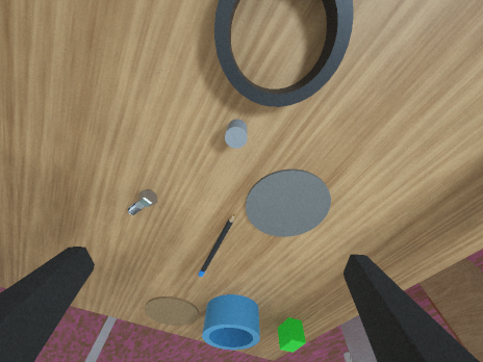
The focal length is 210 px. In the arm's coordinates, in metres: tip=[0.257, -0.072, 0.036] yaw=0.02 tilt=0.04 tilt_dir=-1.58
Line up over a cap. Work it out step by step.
Cap: at (236, 133)
Spot straight below the gripper: (234, 141)
Offset right in the picture ≈ 0.002 m
Offset up in the picture ≈ 0.008 m
Picture right, in the arm's axes = (cos(yaw), sin(yaw)) = (cos(0.02), sin(0.02)) = (1.000, 0.020)
Picture up, in the arm's axes = (-sin(yaw), cos(yaw)) = (-0.020, 1.000)
Move = offset right * picture right + offset up * picture up = 0.002 * (1.000, 0.020) + 0.008 * (-0.020, 1.000) = (0.002, 0.008) m
Goal = tip + move = (0.257, -0.072) + (0.002, 0.008) = (0.259, -0.064) m
Length of the move = sqrt(0.002^2 + 0.008^2) = 0.008 m
Lined up before the move (within 0.02 m)? 0.008 < 0.02, so yes
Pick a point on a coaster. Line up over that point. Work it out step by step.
Coaster: at (287, 203)
Spot straight below the gripper: (234, 141)
Offset right in the picture ≈ 0.063 m
Offset up in the picture ≈ -0.085 m
Picture right, in the arm's axes = (cos(yaw), sin(yaw)) = (cos(0.02), sin(0.02)) = (1.000, 0.020)
Picture up, in the arm's axes = (-sin(yaw), cos(yaw)) = (-0.020, 1.000)
Move = offset right * picture right + offset up * picture up = 0.063 * (1.000, 0.020) + (-0.085) * (-0.020, 1.000) = (0.065, -0.084) m
Goal = tip + move = (0.257, -0.072) + (0.065, -0.084) = (0.322, -0.156) m
Length of the move = sqrt(0.065^2 + (-0.084)^2) = 0.106 m
Lined up before the move (within 0.02 m)? 0.106 >= 0.02, so no
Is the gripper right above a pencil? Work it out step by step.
Pencil: at (217, 244)
Spot straight below the gripper: (234, 141)
Offset right in the picture ≈ -0.025 m
Offset up in the picture ≈ -0.160 m
Picture right, in the arm's axes = (cos(yaw), sin(yaw)) = (cos(0.02), sin(0.02)) = (1.000, 0.020)
Picture up, in the arm's axes = (-sin(yaw), cos(yaw)) = (-0.020, 1.000)
Move = offset right * picture right + offset up * picture up = -0.025 * (1.000, 0.020) + (-0.160) * (-0.020, 1.000) = (-0.022, -0.161) m
Goal = tip + move = (0.257, -0.072) + (-0.022, -0.161) = (0.235, -0.233) m
Length of the move = sqrt((-0.022)^2 + (-0.161)^2) = 0.162 m
Lined up (within 0.02 m)? 0.162 >= 0.02, so no
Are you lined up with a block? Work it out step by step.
Block: at (290, 335)
Spot straight below the gripper: (234, 141)
Offset right in the picture ≈ 0.104 m
Offset up in the picture ≈ -0.369 m
Picture right, in the arm's axes = (cos(yaw), sin(yaw)) = (cos(0.02), sin(0.02)) = (1.000, 0.020)
Picture up, in the arm's axes = (-sin(yaw), cos(yaw)) = (-0.020, 1.000)
Move = offset right * picture right + offset up * picture up = 0.104 * (1.000, 0.020) + (-0.369) * (-0.020, 1.000) = (0.111, -0.367) m
Goal = tip + move = (0.257, -0.072) + (0.111, -0.367) = (0.368, -0.439) m
Length of the move = sqrt(0.111^2 + (-0.367)^2) = 0.383 m
Lined up (within 0.02 m)? 0.383 >= 0.02, so no
